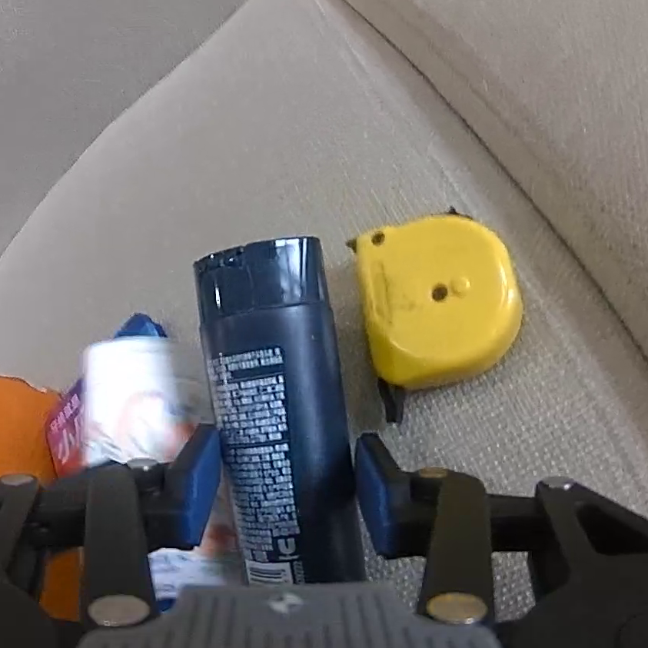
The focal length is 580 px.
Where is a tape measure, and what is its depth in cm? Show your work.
Location: (437, 280)
Opposite edges: (367, 330), (520, 292)
Span in pixels = √((520 − 367)² + (330 − 292)²) = 158 px
Actual span ≈ 4.9 cm
Distance = focal length × actual span / span in pixels = 580 × 4.9 / 158 = 18.0 cm
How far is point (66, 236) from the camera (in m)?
0.400
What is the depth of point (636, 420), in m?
0.135
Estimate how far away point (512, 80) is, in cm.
19.0
